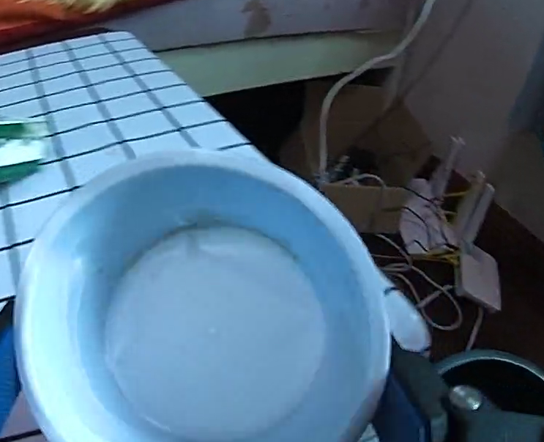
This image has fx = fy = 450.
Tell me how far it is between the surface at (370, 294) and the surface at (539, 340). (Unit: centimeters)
88.8 centimetres.
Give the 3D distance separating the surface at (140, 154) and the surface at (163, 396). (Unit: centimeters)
22.3 centimetres.
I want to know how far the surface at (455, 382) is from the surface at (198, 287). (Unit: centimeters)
43.7 centimetres.
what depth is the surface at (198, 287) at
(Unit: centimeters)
12.3 centimetres.
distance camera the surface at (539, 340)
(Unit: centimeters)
77.1 centimetres.
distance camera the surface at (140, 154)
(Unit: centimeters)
30.2 centimetres.
